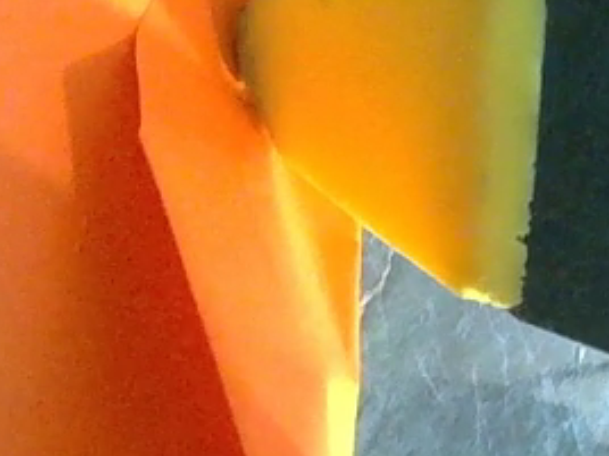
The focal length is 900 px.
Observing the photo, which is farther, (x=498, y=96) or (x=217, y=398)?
(x=217, y=398)

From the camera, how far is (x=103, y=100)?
0.08m

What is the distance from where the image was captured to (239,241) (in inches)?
3.40

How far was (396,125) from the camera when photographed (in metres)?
0.08

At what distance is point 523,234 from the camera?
3.02 inches

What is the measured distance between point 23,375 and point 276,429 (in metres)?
0.02

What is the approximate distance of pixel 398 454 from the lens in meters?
0.13

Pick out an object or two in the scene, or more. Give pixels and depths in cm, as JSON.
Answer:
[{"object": "paper", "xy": [89, 314], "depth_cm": 8.0}]

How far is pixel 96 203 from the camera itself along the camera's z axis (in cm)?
8.0

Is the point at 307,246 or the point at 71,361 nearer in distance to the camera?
the point at 71,361

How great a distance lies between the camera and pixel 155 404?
8.6 cm

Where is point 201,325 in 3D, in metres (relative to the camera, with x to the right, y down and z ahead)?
(-0.010, 0.010, 0.090)

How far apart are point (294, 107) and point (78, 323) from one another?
3.1cm

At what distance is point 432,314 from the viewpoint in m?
0.14

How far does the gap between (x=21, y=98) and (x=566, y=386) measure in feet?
0.46

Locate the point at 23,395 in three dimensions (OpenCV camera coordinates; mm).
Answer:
(-24, 14, 74)
